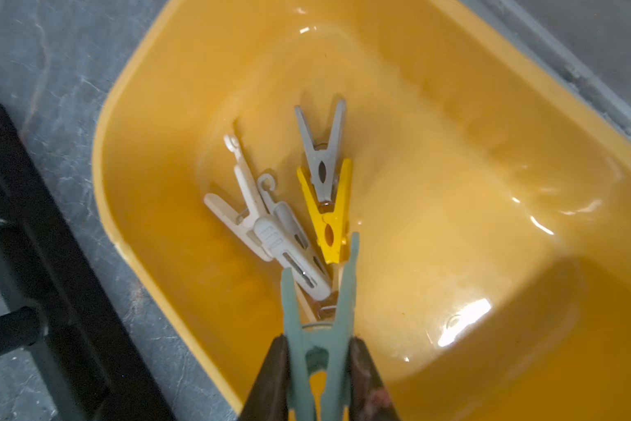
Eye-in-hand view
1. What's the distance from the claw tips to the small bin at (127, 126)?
Approximately 13.8 centimetres.
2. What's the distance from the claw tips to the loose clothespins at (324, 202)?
Approximately 7.9 centimetres.
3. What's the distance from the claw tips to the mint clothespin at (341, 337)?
Approximately 0.8 centimetres.
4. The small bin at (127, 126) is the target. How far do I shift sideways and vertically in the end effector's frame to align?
10.1 centimetres left; 5.4 centimetres up.
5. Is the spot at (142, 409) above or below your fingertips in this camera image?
Below.
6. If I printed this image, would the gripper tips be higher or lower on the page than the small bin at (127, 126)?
Lower.
